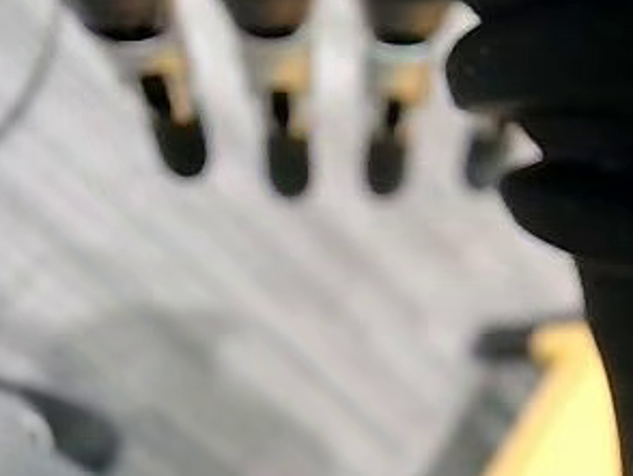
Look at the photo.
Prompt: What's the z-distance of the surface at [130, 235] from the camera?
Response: 57.0 cm

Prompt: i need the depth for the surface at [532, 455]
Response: 49.4 cm

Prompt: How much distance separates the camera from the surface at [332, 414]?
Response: 62.2 cm

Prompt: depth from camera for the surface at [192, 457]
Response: 55.8 cm

